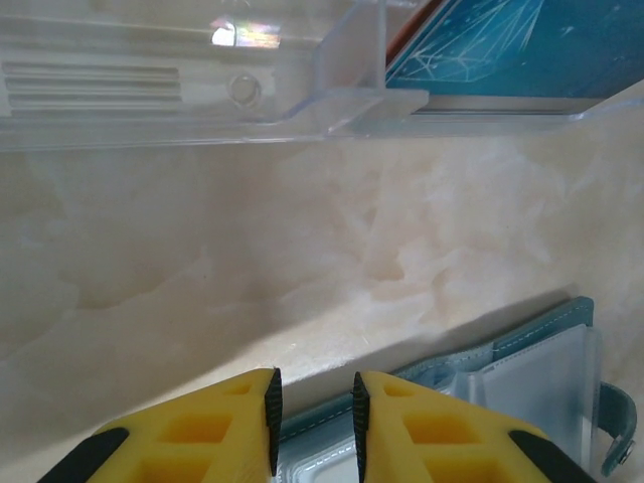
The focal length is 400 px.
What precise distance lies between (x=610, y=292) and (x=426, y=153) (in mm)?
121

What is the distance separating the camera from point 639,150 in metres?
0.166

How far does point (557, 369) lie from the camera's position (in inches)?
5.81

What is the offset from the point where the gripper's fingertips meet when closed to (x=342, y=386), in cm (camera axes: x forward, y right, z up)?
(2.6, 0.7, -0.9)

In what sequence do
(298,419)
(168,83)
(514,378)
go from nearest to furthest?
(168,83)
(298,419)
(514,378)

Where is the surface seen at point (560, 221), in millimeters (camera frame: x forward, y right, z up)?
(152, 95, 9)

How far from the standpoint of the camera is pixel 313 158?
0.105 metres

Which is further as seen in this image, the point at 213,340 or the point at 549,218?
the point at 549,218

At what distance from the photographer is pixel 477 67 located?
0.286ft

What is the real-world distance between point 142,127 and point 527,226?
131 mm

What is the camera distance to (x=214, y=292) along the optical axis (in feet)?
0.325

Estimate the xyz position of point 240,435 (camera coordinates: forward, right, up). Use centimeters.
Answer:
(6.2, -1.2, -3.0)

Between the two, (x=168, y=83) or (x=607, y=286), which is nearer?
(x=168, y=83)

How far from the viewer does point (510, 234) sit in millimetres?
141

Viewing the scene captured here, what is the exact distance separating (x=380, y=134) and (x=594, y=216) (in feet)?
0.356

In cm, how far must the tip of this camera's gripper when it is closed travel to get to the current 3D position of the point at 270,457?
1.8

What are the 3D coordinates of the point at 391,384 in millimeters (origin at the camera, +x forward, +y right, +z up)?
(81, 16, -29)

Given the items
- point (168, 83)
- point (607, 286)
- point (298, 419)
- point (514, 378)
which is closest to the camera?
point (168, 83)

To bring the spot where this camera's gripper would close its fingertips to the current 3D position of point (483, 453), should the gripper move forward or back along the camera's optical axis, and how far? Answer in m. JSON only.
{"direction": "back", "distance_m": 0.037}

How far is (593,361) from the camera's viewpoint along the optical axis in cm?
15.6

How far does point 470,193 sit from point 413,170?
2.5 centimetres

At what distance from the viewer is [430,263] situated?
12.7cm

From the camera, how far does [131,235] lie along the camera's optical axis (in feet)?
0.293

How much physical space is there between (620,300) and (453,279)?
0.104 m

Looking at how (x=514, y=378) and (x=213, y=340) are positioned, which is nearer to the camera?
(x=213, y=340)

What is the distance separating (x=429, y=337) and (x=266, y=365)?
0.186 feet

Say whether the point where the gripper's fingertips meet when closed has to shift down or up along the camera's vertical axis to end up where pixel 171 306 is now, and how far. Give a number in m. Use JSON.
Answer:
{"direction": "up", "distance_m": 0.019}
